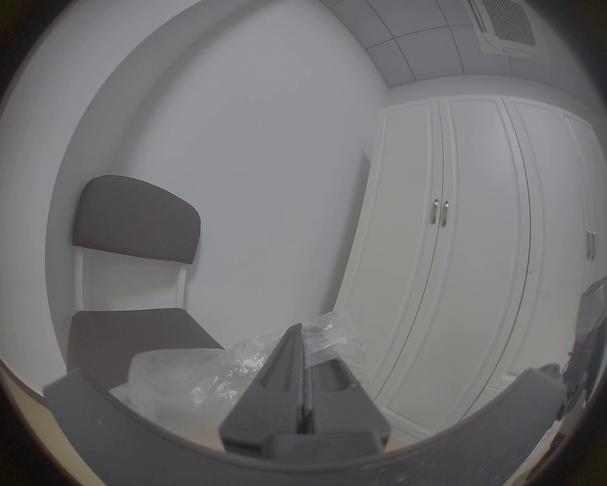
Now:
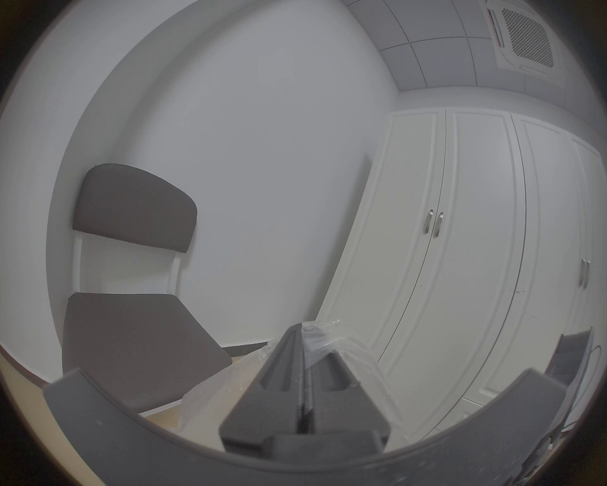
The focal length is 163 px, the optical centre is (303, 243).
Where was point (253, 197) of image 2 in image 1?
[255, 203]
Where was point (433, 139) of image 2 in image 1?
[429, 130]
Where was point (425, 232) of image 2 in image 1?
[432, 222]
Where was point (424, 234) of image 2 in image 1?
[431, 225]
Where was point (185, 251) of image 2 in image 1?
[190, 262]
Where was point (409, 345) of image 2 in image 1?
[428, 339]
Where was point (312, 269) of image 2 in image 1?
[320, 271]
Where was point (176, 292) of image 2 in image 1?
[185, 306]
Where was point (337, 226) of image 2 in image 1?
[342, 226]
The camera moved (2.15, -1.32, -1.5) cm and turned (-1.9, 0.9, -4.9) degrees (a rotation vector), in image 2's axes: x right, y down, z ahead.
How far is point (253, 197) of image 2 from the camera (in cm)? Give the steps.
In image 1: (255, 203)
Lens distortion: small
Without the rotation = (255, 203) rotated by (1.9, -0.9, 4.9) degrees = (256, 193)
Parallax in y = 193 − 197 = -4 px, too small to triangulate
Depth by eye ≈ 67.7 cm
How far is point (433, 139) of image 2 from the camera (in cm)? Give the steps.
In image 1: (429, 130)
Lens distortion: too large to triangulate
Depth by eye ≈ 61.8 cm
